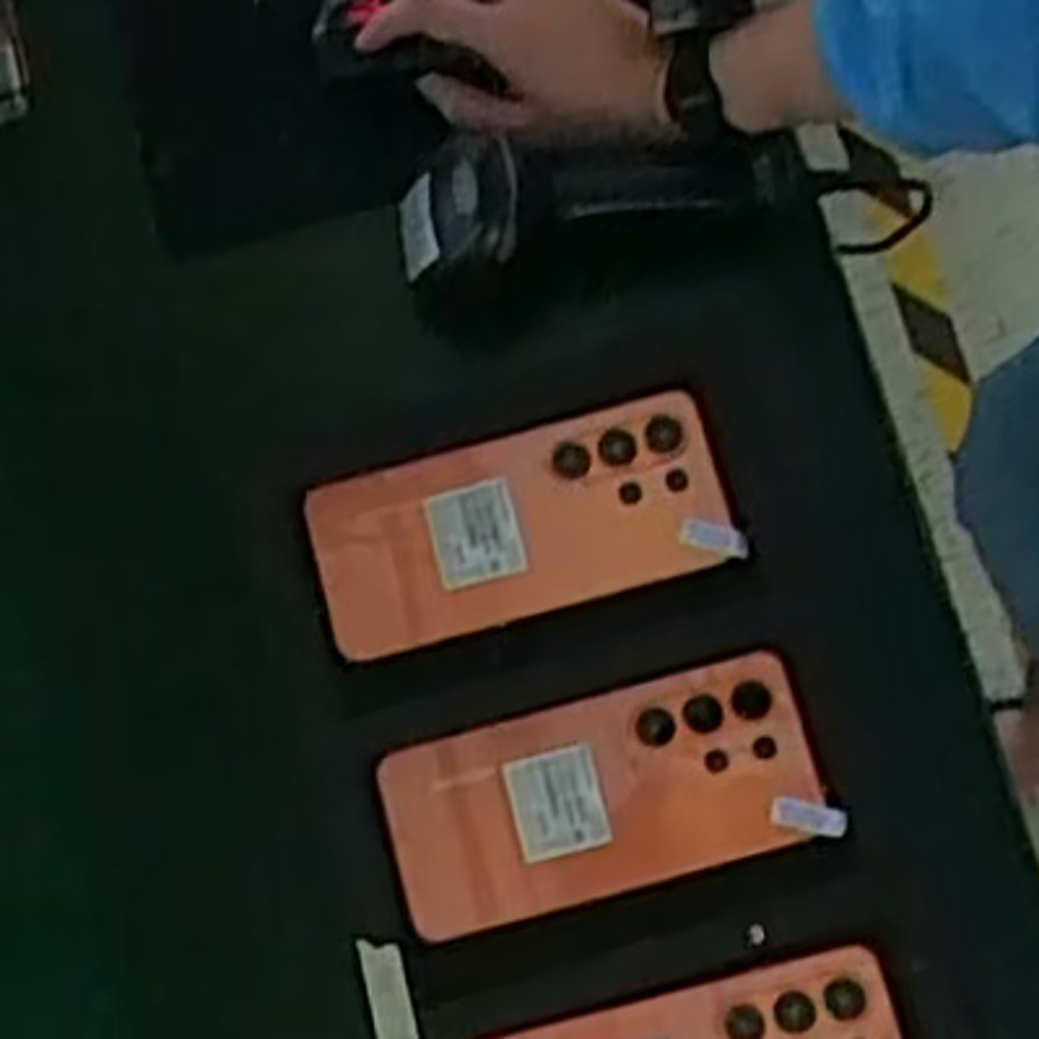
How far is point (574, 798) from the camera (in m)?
0.659
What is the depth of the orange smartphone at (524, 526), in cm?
68.7
